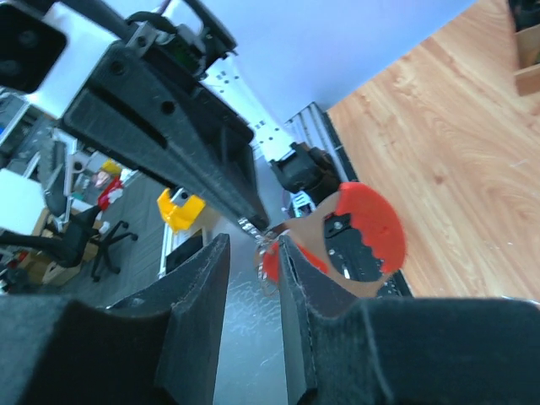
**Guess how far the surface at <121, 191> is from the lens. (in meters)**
4.066 meters.

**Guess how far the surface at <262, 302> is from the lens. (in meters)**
0.633 meters.

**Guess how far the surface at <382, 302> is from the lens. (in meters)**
0.034 meters.

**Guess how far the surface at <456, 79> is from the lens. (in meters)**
0.603 meters.

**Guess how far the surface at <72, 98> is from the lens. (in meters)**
0.179 meters.

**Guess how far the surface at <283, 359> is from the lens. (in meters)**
0.541 meters.

